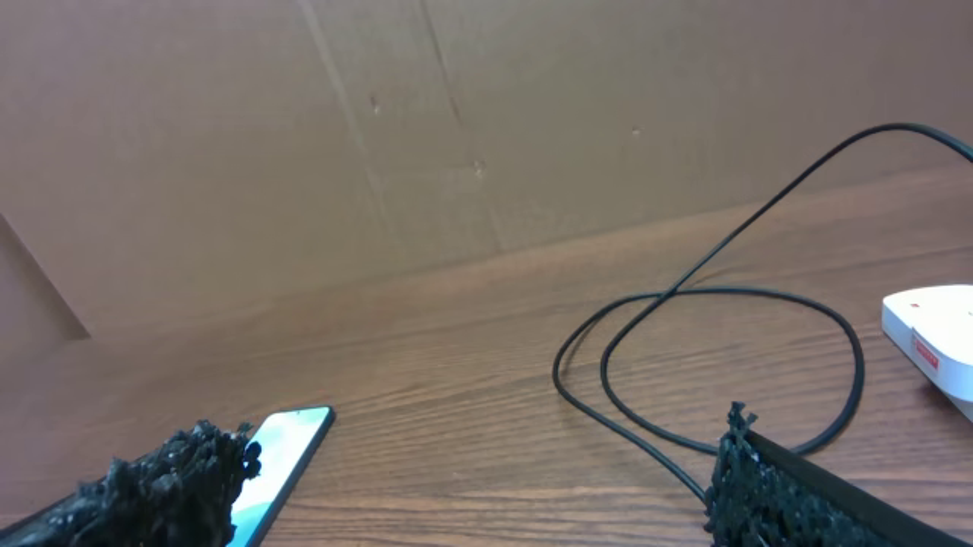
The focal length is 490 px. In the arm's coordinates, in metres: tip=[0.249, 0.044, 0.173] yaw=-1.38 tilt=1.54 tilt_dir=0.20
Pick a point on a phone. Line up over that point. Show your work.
Phone: pixel (289, 435)
Going straight down, the gripper lands: below the picture
Offset right in the picture ≈ -0.239 m
Offset up in the picture ≈ 0.255 m
Picture right, in the arm's axes = (cos(yaw), sin(yaw)) = (cos(-1.38), sin(-1.38)) = (0.190, -0.982)
Picture up, in the arm's axes = (-sin(yaw), cos(yaw)) = (0.982, 0.190)
Move = offset right · picture right + offset up · picture up = -0.239 · (0.190, -0.982) + 0.255 · (0.982, 0.190) = (0.205, 0.283) m
New position = tip + move = (0.249, 0.044) + (0.205, 0.283) = (0.454, 0.327) m
Length of the move = √(0.205² + 0.283²) = 0.349 m
Lined up before moving (within 0.02 m)? 0.349 ≥ 0.02, so no
